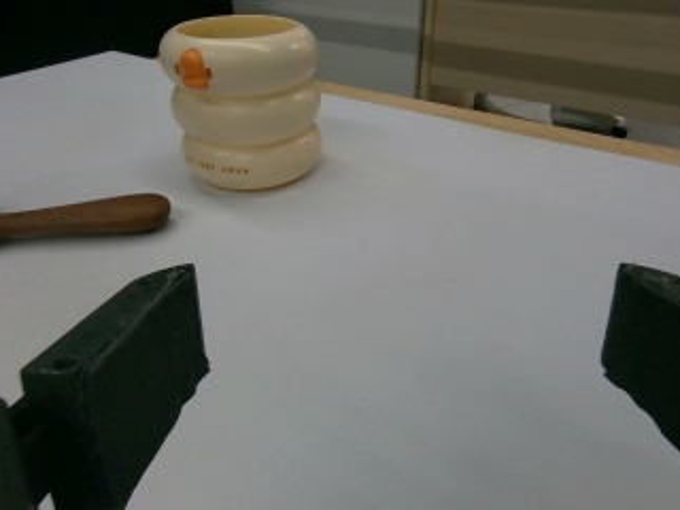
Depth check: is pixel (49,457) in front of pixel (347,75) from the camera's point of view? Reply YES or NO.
YES
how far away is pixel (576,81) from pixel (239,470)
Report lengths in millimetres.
1429 mm
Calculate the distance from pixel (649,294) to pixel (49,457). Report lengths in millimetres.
98 mm
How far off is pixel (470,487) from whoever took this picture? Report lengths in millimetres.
157 mm
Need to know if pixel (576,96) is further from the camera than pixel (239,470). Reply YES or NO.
YES
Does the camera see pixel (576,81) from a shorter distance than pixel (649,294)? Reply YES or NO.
NO
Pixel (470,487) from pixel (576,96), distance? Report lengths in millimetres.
1407 mm
